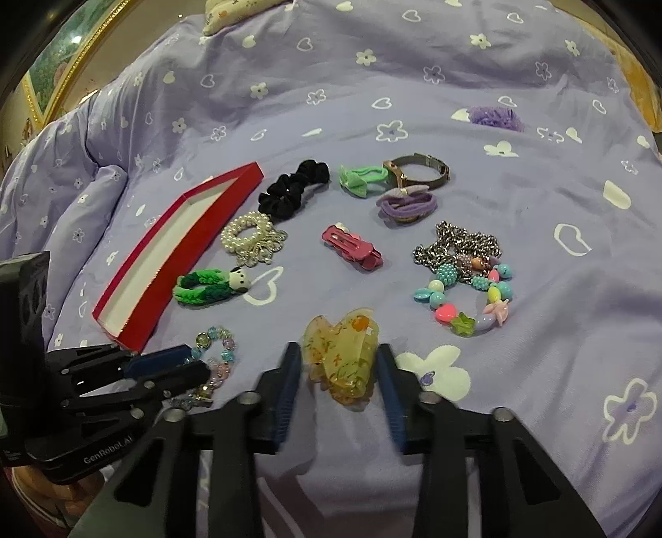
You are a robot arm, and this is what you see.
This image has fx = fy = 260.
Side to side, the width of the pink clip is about 0.8 inches.
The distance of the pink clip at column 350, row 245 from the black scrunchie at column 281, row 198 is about 4.4 inches.
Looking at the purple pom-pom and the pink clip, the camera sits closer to the pink clip.
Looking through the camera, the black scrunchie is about 9.8 inches away.
